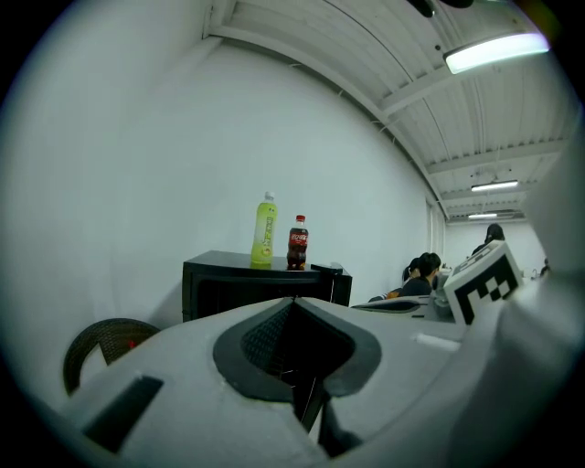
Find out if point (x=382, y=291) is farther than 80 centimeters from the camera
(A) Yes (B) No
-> A
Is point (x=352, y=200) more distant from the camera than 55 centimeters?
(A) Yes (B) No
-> A
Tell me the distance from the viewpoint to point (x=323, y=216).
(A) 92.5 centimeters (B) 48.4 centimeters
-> A
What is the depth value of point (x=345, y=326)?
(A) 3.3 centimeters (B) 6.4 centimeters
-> B
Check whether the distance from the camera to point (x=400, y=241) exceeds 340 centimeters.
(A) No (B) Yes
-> A
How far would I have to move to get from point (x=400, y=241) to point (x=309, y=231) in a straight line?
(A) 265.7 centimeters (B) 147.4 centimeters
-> B
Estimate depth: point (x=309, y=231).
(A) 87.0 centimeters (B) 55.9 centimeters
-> A
